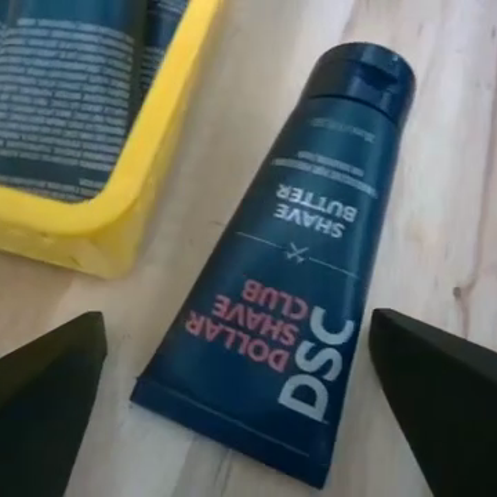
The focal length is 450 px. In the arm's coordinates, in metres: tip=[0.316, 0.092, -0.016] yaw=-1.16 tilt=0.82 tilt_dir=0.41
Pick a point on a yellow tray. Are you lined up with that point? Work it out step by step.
Yellow tray: pixel (109, 207)
Where the gripper would land, going straight down: (241, 336)
Gap right in the picture ~ -0.028 m
Gap up in the picture ~ 0.014 m
Picture right, in the arm's axes = (cos(yaw), sin(yaw)) = (cos(-1.16), sin(-1.16)) = (0.399, -0.917)
Picture up, in the arm's axes = (-sin(yaw), cos(yaw)) = (0.917, 0.399)
Move = gap right * picture right + gap up * picture up = -0.028 * (0.399, -0.917) + 0.014 * (0.917, 0.399) = (0.002, 0.031) m
New position = tip + move = (0.316, 0.092) + (0.002, 0.031) = (0.318, 0.123) m
Length of the move = sqrt(0.002**2 + 0.031**2) = 0.031 m
Lined up (within 0.02 m)? 0.031 >= 0.02, so no
